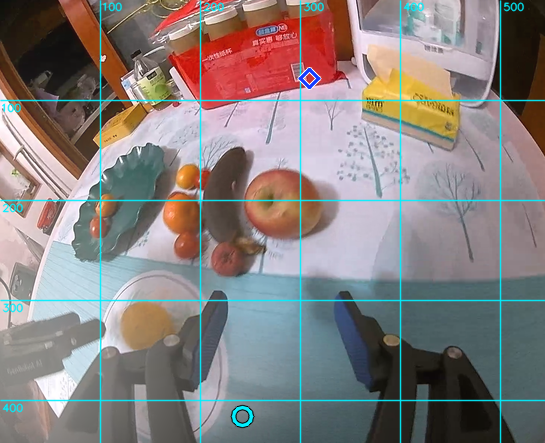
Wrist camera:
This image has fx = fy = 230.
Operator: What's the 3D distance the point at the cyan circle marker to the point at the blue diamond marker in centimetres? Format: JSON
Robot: {"answer_cm": 49.5}
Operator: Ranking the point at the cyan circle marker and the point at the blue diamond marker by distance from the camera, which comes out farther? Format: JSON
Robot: {"answer": "point at the blue diamond marker"}
